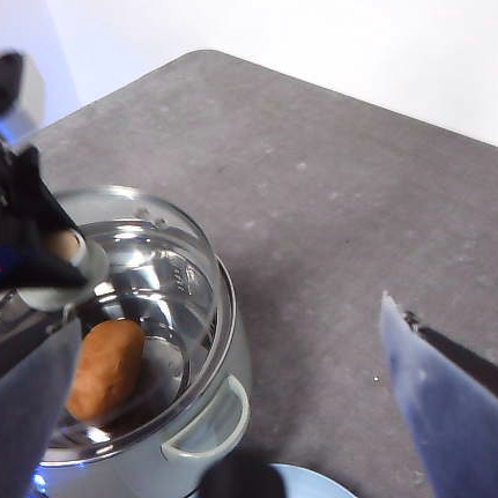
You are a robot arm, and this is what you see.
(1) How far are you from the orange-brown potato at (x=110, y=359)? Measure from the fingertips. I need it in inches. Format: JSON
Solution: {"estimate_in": 13.1}
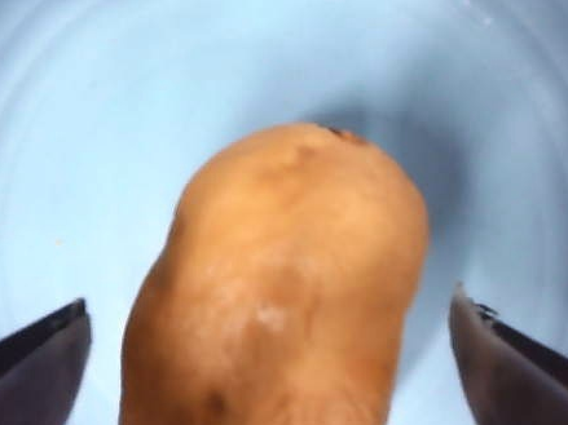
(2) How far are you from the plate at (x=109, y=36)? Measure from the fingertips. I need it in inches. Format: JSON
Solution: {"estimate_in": 3.3}
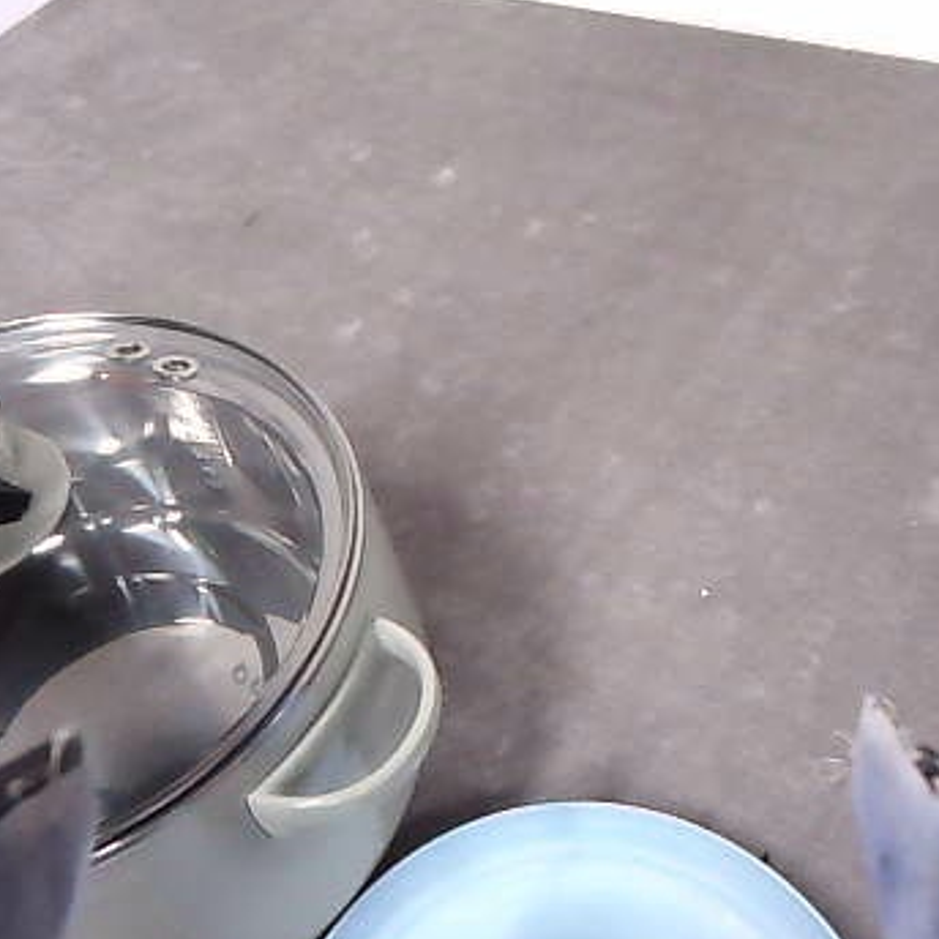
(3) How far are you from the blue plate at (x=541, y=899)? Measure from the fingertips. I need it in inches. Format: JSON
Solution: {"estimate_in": 13.0}
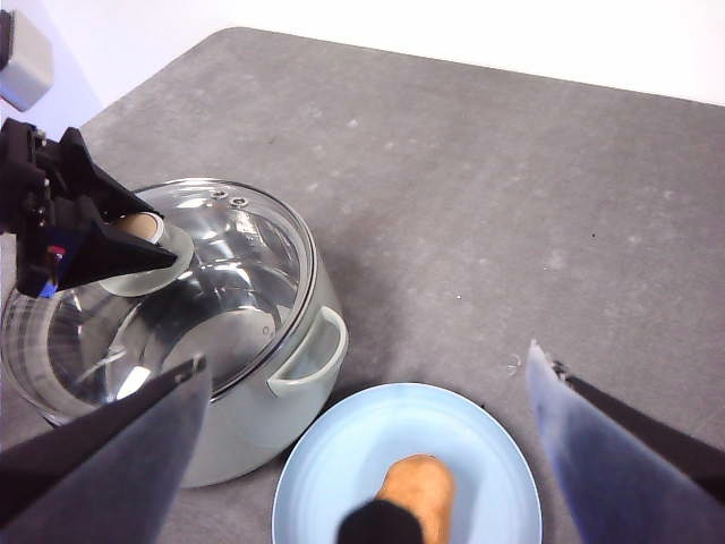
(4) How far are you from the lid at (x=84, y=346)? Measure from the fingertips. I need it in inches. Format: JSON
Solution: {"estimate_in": 15.7}
